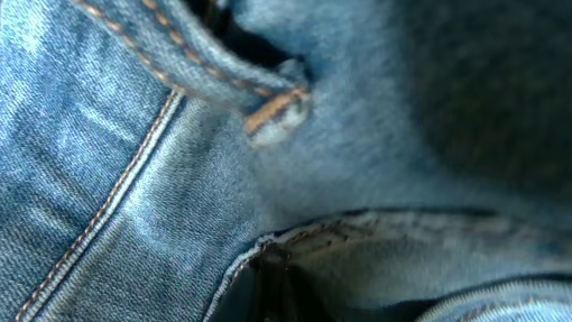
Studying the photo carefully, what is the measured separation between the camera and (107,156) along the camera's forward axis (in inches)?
4.09

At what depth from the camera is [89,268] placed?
109 millimetres

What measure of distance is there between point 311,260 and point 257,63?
0.185 ft

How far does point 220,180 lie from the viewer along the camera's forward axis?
103 mm

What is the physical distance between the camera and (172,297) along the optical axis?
0.111 m

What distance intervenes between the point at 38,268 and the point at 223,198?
6.3 cm

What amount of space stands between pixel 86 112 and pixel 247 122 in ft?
0.152

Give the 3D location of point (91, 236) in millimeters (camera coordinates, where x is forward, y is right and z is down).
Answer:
(107, -58, 23)

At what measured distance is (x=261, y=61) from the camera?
3.77 inches

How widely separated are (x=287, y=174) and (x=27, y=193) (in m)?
0.079

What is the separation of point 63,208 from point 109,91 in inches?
1.52

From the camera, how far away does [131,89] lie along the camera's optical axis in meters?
0.099

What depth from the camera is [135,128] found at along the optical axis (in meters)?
0.102

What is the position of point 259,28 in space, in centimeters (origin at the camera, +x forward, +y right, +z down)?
(9.3, -0.7, -3.4)

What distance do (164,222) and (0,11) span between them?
0.248 feet

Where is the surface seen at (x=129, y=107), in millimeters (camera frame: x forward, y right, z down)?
(100, -44, -15)

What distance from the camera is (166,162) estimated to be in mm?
102

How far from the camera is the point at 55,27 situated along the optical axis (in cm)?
9.8
